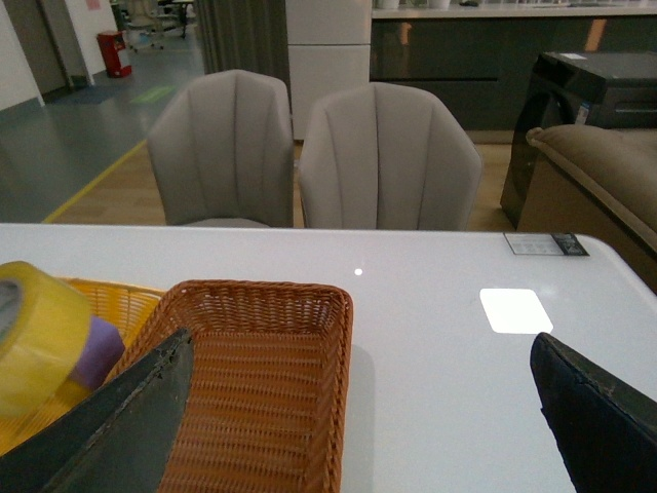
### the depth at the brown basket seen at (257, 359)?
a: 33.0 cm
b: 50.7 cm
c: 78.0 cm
b

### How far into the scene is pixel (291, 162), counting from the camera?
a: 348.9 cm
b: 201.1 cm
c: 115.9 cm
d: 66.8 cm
c

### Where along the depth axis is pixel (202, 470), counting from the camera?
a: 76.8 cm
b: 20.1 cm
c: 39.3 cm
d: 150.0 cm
c

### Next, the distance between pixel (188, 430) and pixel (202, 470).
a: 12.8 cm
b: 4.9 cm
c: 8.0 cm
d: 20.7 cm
b

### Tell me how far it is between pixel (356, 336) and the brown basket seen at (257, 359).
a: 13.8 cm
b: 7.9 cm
a

